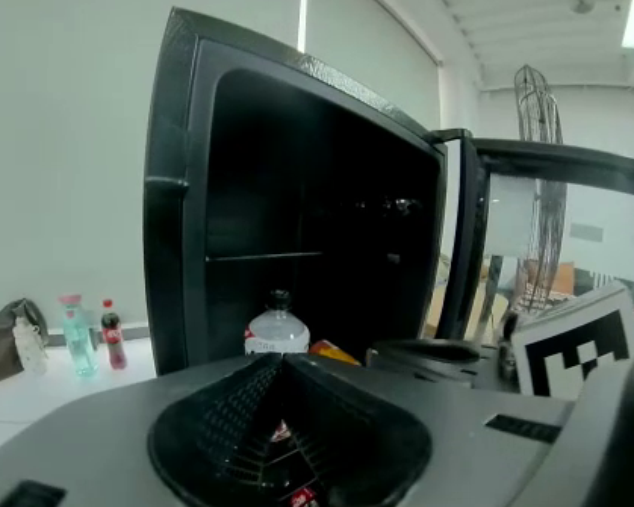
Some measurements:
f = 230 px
1. Please verify whether the lens is less than 41 inches from the spot at pixel x=474, y=99.
A. No B. Yes
A
2. How far does the camera sit from the spot at pixel x=164, y=280?
A. 9.3 inches B. 4.4 inches
B
3. how far away is the spot at pixel x=142, y=371 from the spot at pixel x=474, y=99
A. 94.6 inches B. 216.6 inches C. 327.7 inches D. 143.2 inches
D
4. Give me the range from the camera to the spot at pixel x=324, y=117.
A. 7.8 inches B. 4.6 inches
A
5. farther from camera: the spot at pixel x=142, y=371 than the spot at pixel x=442, y=242?
A. No B. Yes
B
6. Say the depth of the spot at pixel x=472, y=183.
A. 6.7 inches B. 11.1 inches
B
